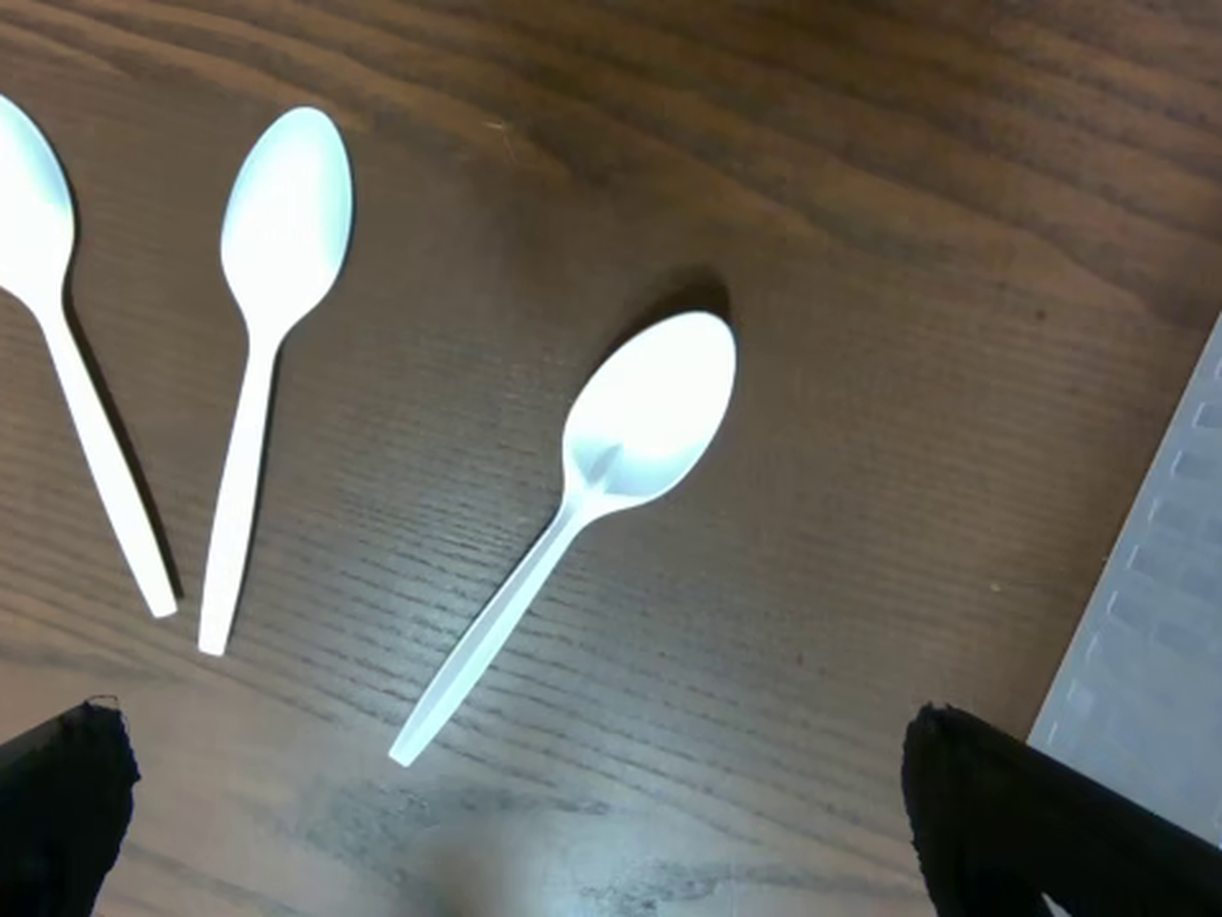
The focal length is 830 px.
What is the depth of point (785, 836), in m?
0.256
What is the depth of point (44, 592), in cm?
27.0
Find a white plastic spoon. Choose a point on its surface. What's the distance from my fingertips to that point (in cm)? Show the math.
Where the fingertips would meet: at (500, 753), depth ≈ 9.5 cm
White plastic spoon: at (650, 406), depth ≈ 22.8 cm
Forward = object depth - fingertip depth = 22.8 - 9.5 = 13.3 cm
Right of the fingertips ≈ 4.0 cm
Down from the fingertips ≈ -4.9 cm
Total distance = √(forward² + right² + down²) = √(13.3² + 4.0² + (-4.9)²) = 14.7 cm
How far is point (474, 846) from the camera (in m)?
0.268
